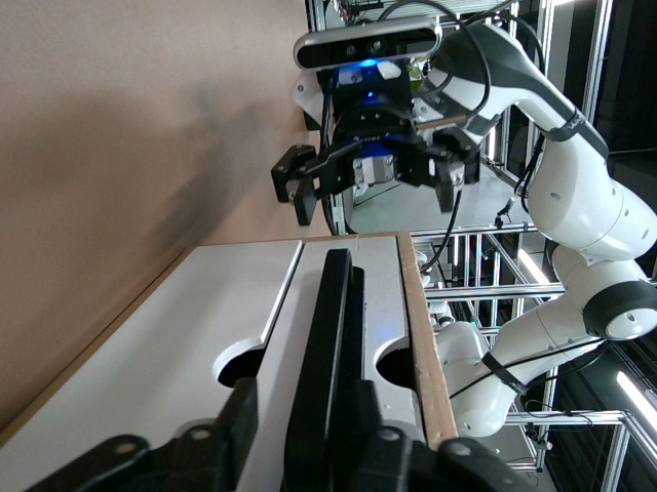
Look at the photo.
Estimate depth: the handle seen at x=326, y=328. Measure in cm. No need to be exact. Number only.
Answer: 18
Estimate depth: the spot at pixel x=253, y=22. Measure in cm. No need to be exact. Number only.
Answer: 65
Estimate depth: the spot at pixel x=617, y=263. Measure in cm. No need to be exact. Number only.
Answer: 59
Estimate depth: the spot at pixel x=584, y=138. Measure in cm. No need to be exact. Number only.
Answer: 49
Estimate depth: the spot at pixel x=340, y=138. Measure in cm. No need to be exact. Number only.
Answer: 35
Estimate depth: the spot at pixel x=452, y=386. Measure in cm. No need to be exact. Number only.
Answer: 80
